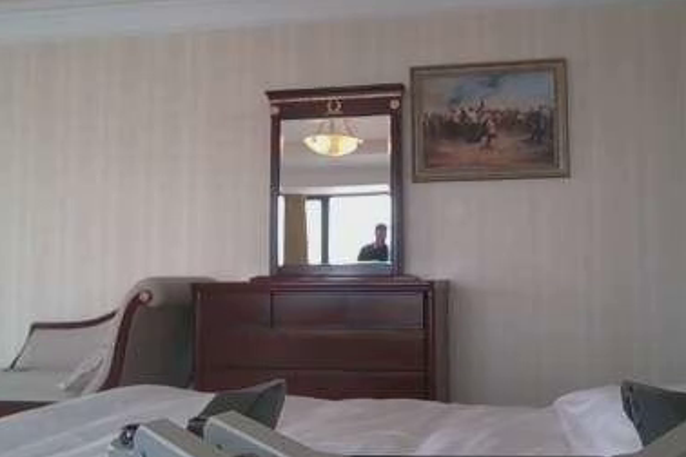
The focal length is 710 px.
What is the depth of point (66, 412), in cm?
144.0
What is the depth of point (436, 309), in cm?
316.4
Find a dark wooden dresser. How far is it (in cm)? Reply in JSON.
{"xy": [340, 336], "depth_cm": 314.6}
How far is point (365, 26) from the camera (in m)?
3.697
